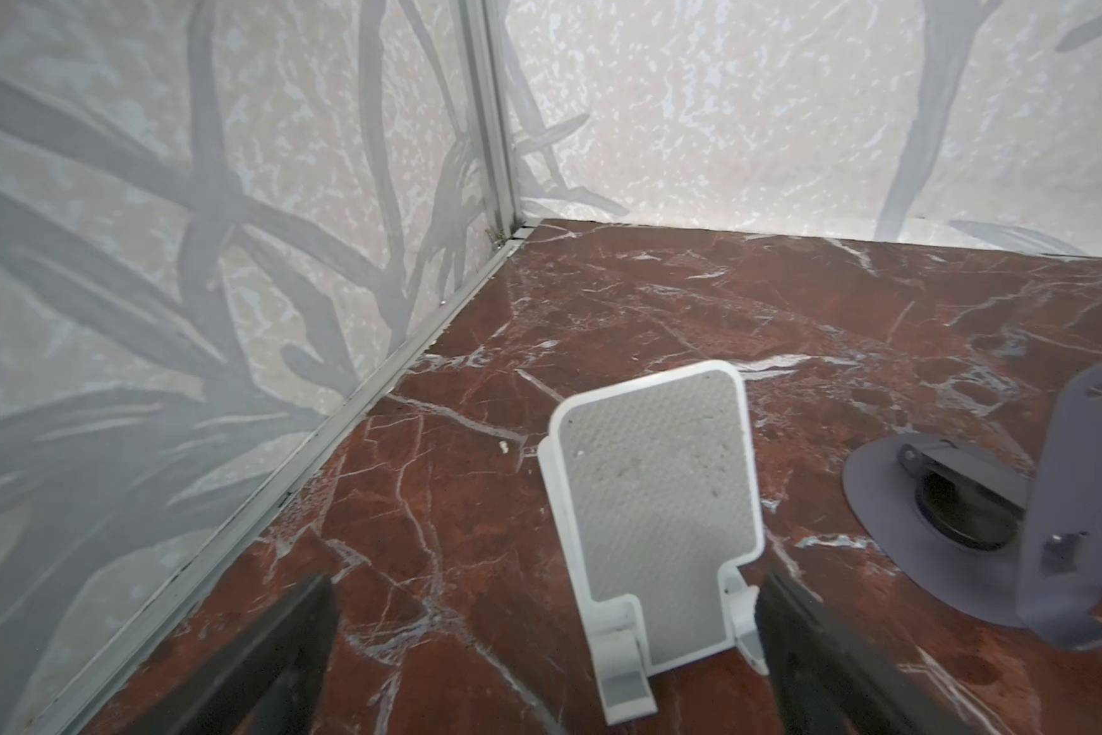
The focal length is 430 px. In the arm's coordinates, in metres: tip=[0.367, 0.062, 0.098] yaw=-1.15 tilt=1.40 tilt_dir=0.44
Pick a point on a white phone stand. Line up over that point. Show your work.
White phone stand: pixel (658, 501)
Spot straight below the gripper: (572, 732)
Gap right in the picture ≈ 0.035 m
Gap up in the picture ≈ 0.039 m
Picture right, in the arm's axes = (cos(yaw), sin(yaw)) = (cos(-1.15), sin(-1.15)) = (0.408, -0.913)
Picture up, in the arm's axes = (-sin(yaw), cos(yaw)) = (0.913, 0.408)
Move = gap right × picture right + gap up × picture up = 0.035 × (0.408, -0.913) + 0.039 × (0.913, 0.408) = (0.050, -0.016) m
Target = tip + move = (0.367, 0.062) + (0.050, -0.016) = (0.417, 0.046) m
Length of the move = √(0.050² + (-0.016)²) = 0.052 m
Lined up already (within 0.02 m)? 0.052 ≥ 0.02, so no
